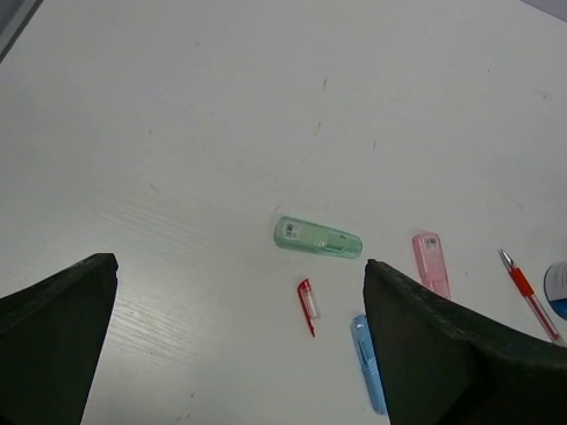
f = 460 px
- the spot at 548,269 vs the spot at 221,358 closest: The spot at 221,358
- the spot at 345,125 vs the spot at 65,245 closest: The spot at 65,245
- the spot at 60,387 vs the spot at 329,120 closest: The spot at 60,387
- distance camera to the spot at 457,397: 8.2 cm
